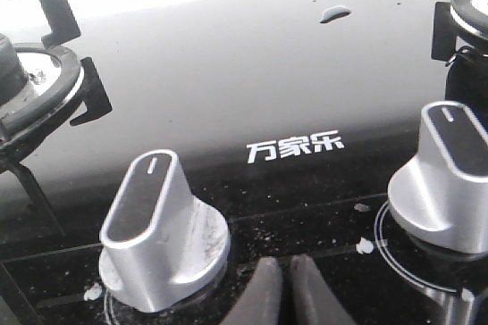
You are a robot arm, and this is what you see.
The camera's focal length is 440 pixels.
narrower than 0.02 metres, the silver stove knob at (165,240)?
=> No
